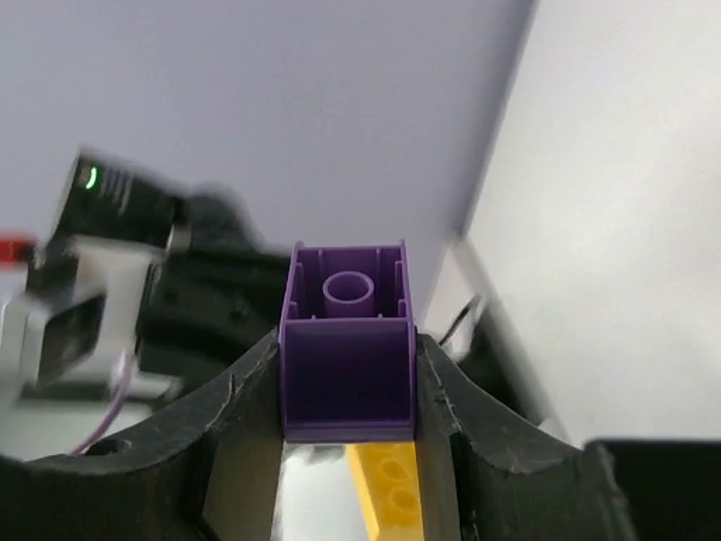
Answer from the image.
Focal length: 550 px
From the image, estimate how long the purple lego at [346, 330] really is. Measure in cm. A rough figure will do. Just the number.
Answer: 5
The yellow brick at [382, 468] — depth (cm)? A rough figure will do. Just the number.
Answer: 20
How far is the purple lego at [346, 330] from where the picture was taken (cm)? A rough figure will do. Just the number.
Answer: 13
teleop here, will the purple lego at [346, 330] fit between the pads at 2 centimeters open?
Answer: no
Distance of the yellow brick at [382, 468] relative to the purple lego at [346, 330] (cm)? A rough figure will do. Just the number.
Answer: 9
